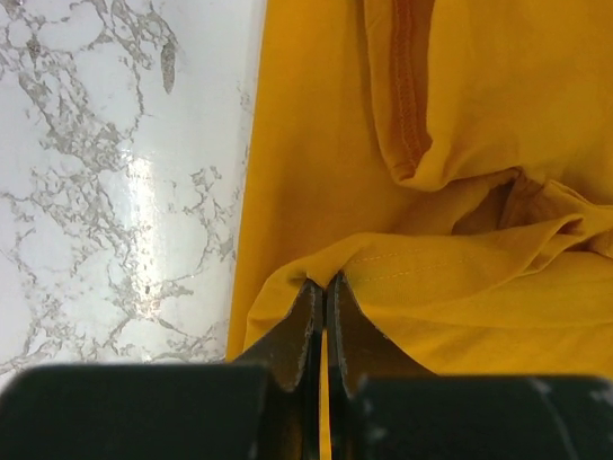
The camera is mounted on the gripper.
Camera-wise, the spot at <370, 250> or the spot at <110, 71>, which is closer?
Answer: spot at <370, 250>
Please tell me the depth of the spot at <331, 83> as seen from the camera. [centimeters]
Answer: 18.3
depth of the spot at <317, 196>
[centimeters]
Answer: 19.4
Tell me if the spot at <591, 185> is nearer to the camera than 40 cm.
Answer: yes
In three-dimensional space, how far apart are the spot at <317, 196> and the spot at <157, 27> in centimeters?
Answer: 9.1
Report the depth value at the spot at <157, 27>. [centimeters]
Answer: 17.2
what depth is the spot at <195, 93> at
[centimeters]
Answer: 18.0
